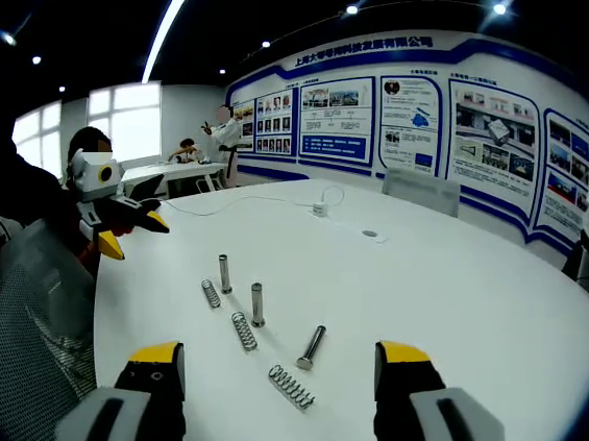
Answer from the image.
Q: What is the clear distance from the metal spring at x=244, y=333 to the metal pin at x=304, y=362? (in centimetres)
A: 4.9cm
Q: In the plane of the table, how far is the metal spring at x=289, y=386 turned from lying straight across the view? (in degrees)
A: 45 degrees
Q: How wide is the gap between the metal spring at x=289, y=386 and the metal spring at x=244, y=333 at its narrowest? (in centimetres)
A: 3.3cm
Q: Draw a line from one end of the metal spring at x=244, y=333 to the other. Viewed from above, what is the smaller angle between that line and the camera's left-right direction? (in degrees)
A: 61 degrees
